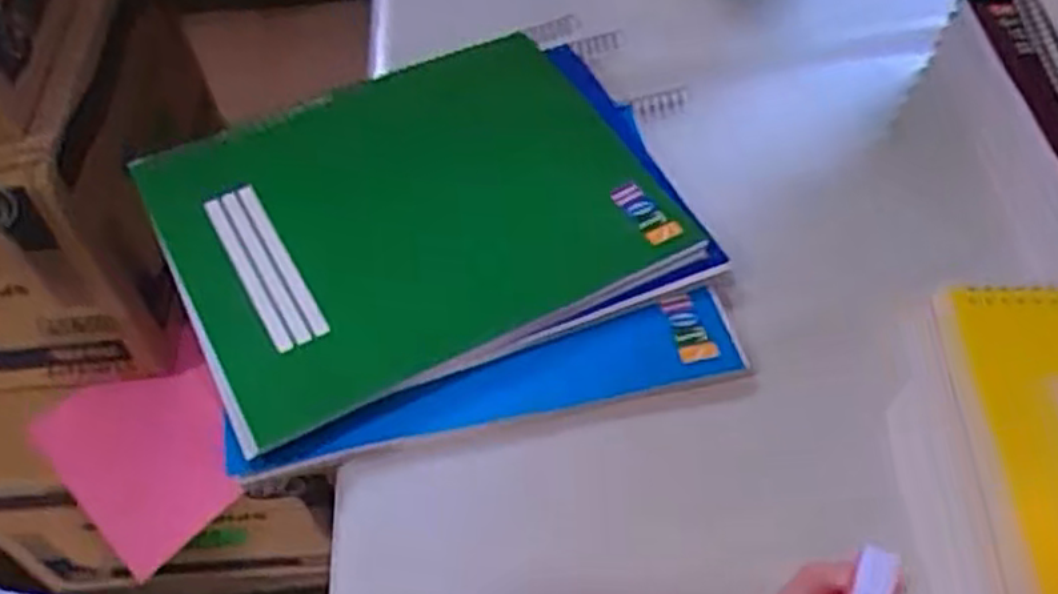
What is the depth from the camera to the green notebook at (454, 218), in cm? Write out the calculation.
Edges: (189, 320), (629, 145)
Actual span across the line of sight ≈ 25.5 cm
Span in pixels = √((629 - 189)² + (320 - 145)²) = 474 px
Focal length ≈ 960 px
Distance from the camera = focal length · actual span / span in pixels = 960 · 25.5 / 474 = 51.6 cm
